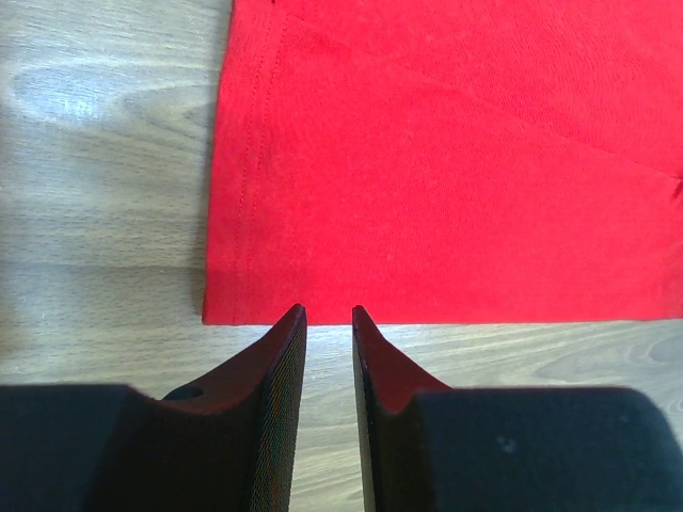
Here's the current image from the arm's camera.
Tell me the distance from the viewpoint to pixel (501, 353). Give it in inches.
Around 11.5in.
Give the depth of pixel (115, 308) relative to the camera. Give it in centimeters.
Around 17.5cm.
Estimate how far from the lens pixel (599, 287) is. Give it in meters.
0.323m or so.
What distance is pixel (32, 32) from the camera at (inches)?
Close to 5.6in.
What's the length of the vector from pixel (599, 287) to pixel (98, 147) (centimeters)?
Around 34.2cm.
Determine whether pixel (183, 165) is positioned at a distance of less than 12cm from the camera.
no
